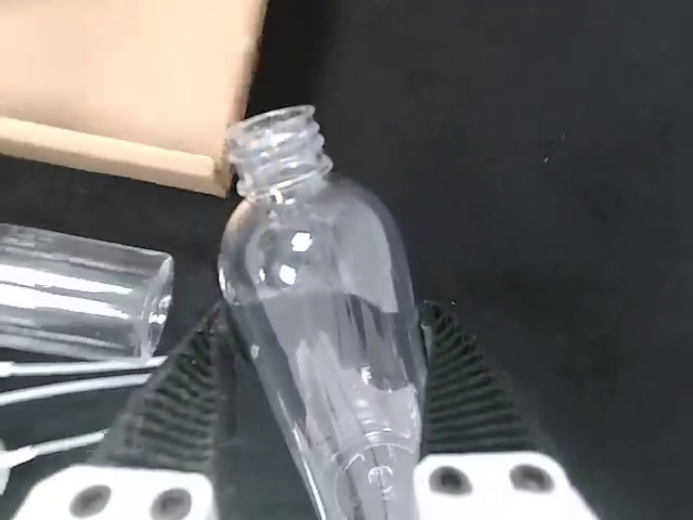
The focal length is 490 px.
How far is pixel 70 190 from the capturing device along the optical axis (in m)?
0.196

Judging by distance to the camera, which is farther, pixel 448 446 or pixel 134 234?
pixel 134 234

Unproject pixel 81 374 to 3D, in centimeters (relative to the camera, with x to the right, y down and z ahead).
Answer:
(-10.3, 4.7, 19.5)

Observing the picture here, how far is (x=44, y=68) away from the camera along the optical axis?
19.5 cm

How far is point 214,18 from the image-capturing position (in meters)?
0.203

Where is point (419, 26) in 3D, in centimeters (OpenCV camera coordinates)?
(3.4, -9.9, 21.4)

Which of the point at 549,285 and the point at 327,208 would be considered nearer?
the point at 327,208

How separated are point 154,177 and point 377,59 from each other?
0.106 meters

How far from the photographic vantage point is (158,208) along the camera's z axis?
20.0cm

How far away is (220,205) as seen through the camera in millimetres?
203

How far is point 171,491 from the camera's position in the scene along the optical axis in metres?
0.077

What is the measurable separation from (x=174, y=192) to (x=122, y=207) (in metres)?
0.021

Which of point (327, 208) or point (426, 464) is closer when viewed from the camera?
point (426, 464)

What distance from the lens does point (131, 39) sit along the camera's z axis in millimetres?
199

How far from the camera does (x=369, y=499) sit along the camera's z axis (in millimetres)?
124

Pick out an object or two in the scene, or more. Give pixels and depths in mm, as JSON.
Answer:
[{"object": "cardboard box", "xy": [129, 75], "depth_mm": 198}]

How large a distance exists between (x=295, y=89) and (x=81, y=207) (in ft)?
0.324

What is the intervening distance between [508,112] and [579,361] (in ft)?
0.381
